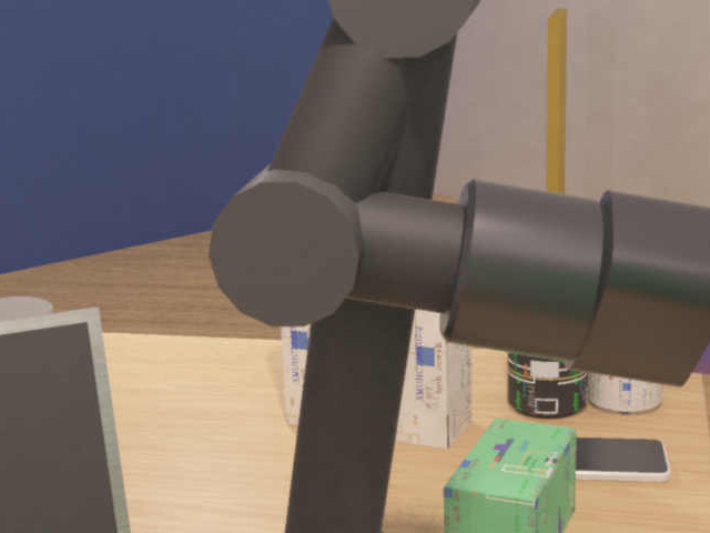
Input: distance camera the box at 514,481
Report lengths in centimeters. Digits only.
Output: 81.9
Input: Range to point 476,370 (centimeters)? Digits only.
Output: 121.4
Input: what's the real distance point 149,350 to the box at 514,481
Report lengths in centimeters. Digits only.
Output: 59.8
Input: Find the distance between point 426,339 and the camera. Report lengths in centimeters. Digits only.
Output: 101.3
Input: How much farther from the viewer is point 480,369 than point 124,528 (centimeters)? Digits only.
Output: 38.5
